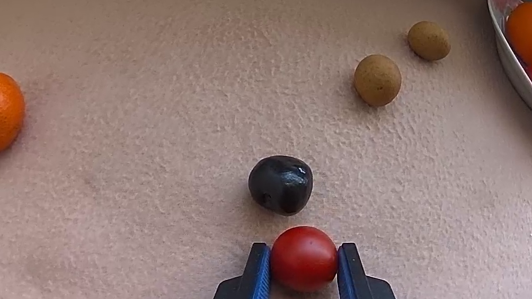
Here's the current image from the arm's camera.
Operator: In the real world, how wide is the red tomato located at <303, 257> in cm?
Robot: Around 2.4 cm across.
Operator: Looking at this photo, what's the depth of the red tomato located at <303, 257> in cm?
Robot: 10.9 cm.
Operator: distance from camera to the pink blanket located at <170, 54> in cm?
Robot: About 14.2 cm.
